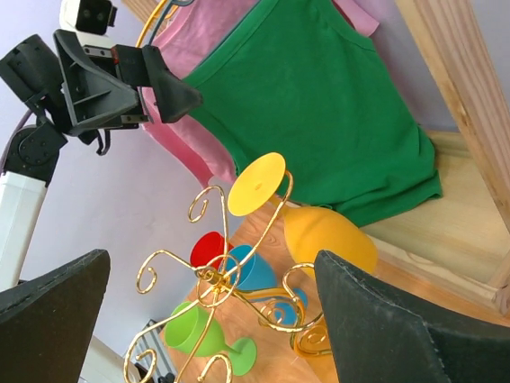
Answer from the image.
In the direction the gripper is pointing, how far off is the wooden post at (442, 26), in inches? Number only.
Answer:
8.1
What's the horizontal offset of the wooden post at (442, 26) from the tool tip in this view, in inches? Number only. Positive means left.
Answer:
-6.9
